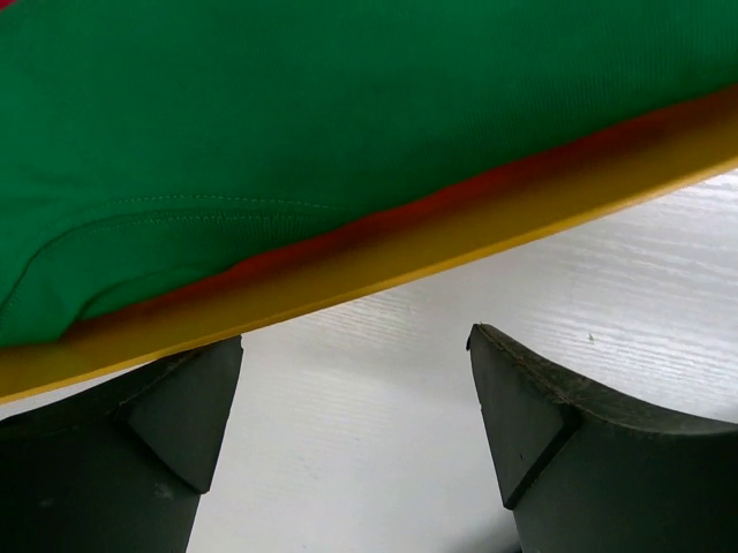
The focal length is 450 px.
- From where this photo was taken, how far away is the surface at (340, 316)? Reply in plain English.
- From the viewpoint of this photo, the surface at (340, 316) is 23.0 cm away.
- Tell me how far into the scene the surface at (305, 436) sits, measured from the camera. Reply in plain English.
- The surface at (305, 436) is at a depth of 25.7 cm.
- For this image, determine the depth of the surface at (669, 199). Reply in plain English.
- The range from the camera to the surface at (669, 199) is 18.5 cm.
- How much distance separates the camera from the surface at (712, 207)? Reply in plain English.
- Along the camera's viewing axis, the surface at (712, 207) is 18.3 cm out.
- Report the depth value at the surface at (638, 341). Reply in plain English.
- Judging by eye, the surface at (638, 341) is 20.4 cm from the camera.
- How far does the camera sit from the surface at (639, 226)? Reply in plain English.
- From the viewpoint of this photo, the surface at (639, 226) is 19.0 cm away.
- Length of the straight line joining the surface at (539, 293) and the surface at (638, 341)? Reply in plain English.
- Between the surface at (539, 293) and the surface at (638, 341), the distance is 5.0 cm.
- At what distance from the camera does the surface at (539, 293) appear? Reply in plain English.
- The picture puts the surface at (539, 293) at a depth of 20.7 cm.
